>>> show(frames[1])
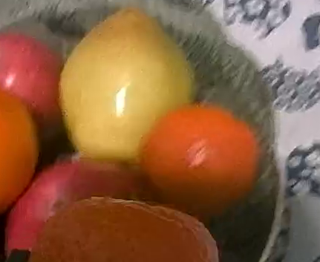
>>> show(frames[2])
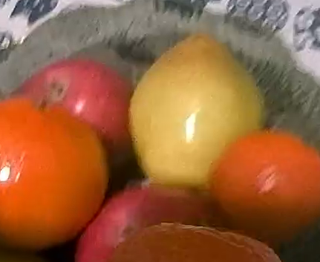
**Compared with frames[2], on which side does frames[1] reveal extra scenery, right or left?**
Right.

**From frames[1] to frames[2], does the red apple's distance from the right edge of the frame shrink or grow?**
Shrink.

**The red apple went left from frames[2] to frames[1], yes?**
Yes.

